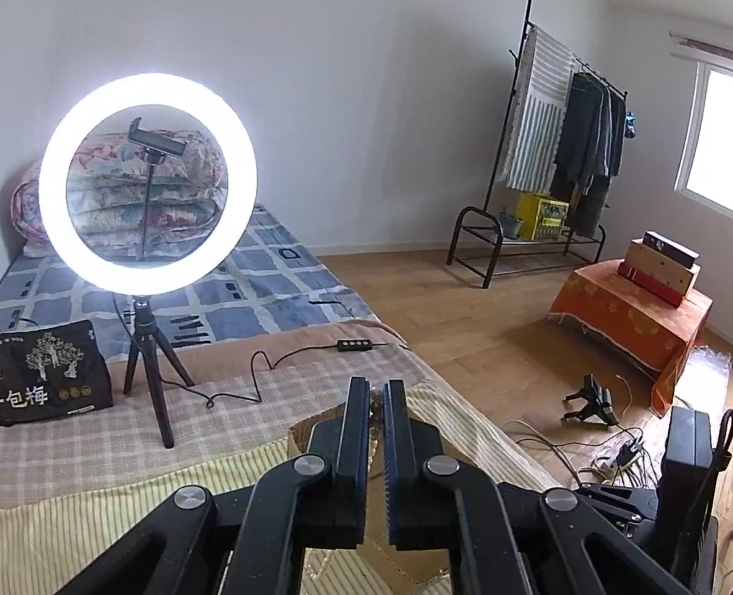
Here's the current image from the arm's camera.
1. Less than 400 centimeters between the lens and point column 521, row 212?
Yes.
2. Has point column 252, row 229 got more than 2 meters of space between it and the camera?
No.
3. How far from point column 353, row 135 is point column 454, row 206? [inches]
33.4 inches.
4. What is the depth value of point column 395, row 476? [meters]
0.077 meters.
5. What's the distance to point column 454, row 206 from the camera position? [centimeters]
228.9 centimeters.
